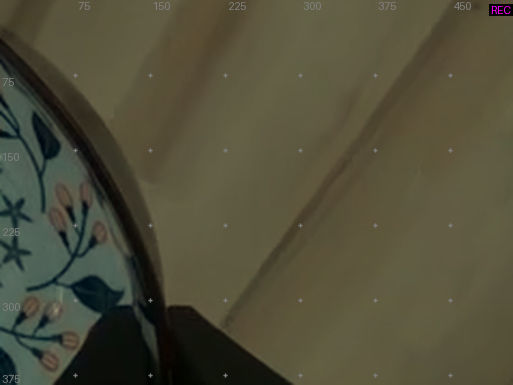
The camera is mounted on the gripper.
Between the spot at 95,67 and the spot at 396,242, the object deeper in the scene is the spot at 396,242.
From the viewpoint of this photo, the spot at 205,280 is 12.9 inches away.
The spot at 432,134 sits 12.6 inches from the camera.
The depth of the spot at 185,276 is 12.8 inches.
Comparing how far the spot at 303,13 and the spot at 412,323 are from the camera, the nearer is the spot at 303,13.
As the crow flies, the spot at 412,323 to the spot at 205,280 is 4.0 inches.
